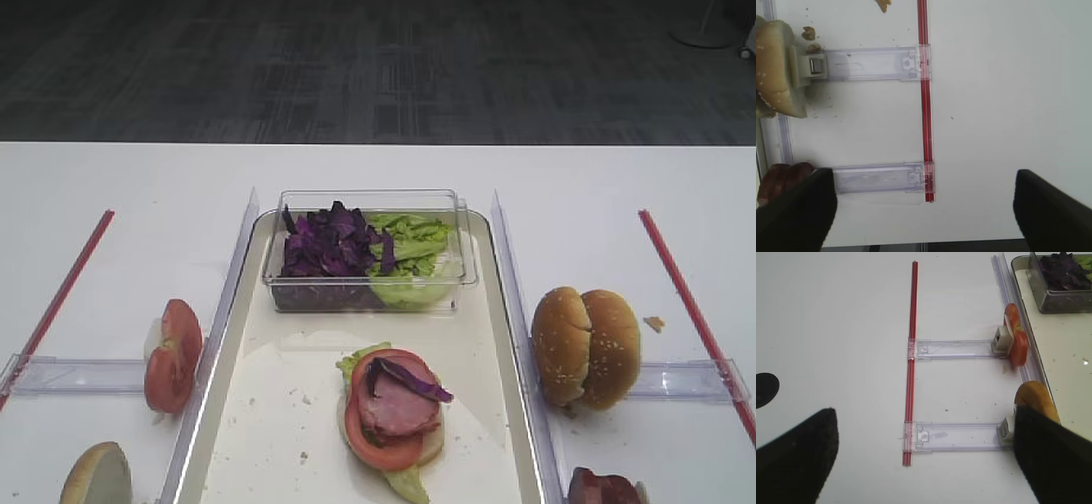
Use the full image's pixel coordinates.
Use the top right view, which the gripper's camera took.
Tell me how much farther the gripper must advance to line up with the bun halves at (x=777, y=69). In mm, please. About 94 millimeters
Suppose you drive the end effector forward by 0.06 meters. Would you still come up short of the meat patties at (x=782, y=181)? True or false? True
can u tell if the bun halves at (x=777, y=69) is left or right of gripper Left
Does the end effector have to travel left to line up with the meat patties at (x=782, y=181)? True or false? True
